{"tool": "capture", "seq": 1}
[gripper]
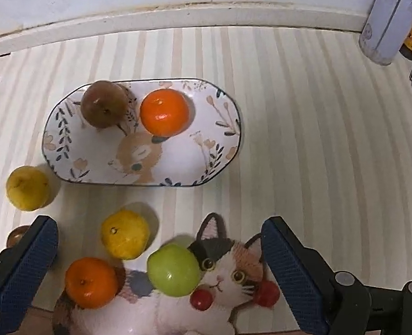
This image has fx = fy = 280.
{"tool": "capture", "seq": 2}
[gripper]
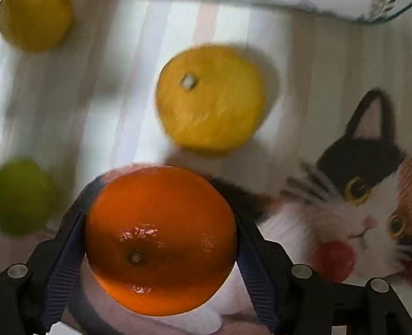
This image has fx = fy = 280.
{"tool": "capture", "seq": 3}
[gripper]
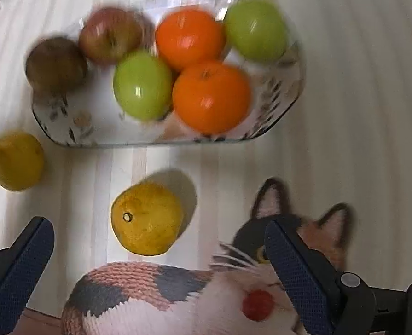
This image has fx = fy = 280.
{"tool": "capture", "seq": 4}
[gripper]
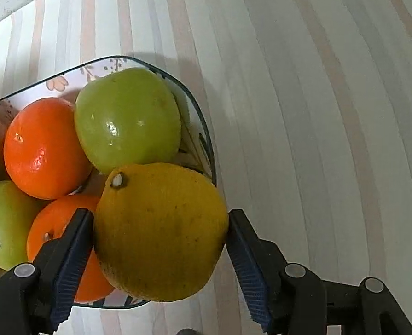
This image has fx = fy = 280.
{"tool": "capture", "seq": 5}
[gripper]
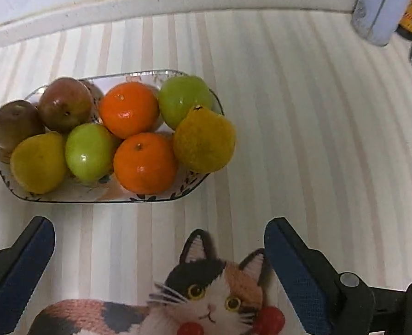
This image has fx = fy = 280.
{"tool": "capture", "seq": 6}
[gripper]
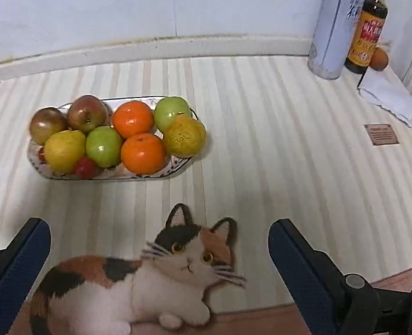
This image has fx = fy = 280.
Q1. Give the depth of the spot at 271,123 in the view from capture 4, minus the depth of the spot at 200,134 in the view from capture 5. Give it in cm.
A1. -6.6 centimetres.

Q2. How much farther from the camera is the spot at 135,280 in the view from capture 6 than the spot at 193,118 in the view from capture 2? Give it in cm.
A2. 20.9 centimetres.

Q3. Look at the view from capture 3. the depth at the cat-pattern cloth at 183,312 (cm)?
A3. ~23.1 centimetres.

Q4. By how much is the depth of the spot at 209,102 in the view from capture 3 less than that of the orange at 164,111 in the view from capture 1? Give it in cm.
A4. 14.0 centimetres.

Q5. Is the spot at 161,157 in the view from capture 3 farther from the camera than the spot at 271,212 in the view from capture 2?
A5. Yes.

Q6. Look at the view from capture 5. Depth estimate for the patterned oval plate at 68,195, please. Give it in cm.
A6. ~28.1 centimetres.

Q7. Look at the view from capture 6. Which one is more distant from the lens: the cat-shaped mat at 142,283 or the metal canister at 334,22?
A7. The metal canister.

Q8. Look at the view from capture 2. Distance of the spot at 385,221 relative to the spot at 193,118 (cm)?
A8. ~13.9 centimetres.

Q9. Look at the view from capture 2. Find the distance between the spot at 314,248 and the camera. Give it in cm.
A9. ~16.4 centimetres.

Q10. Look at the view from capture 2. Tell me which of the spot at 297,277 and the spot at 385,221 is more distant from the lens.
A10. The spot at 385,221.

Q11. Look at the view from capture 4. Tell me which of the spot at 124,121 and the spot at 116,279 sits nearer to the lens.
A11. The spot at 116,279.

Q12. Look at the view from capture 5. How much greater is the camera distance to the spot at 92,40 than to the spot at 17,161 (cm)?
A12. ~14.4 centimetres.

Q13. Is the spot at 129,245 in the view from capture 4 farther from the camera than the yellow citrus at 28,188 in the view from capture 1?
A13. No.

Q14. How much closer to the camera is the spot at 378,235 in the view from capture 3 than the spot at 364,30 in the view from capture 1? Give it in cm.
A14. 20.5 centimetres.

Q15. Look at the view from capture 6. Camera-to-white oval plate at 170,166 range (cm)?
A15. ~40.9 centimetres.

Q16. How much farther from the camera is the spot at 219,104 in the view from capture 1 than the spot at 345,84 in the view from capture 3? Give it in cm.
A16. 13.6 centimetres.

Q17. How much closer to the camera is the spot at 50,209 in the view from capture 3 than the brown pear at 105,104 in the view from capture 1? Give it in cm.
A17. 7.8 centimetres.

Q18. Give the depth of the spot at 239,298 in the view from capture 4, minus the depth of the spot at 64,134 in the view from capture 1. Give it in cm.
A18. -22.4 centimetres.

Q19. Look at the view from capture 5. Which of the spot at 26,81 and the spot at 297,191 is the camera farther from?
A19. The spot at 26,81.

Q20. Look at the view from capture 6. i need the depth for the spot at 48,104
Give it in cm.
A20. ~48.9 centimetres.

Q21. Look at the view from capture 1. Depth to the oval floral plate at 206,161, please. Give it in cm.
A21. ~36.9 centimetres.

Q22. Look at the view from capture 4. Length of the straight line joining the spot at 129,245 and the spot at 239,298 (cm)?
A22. ~10.1 centimetres.

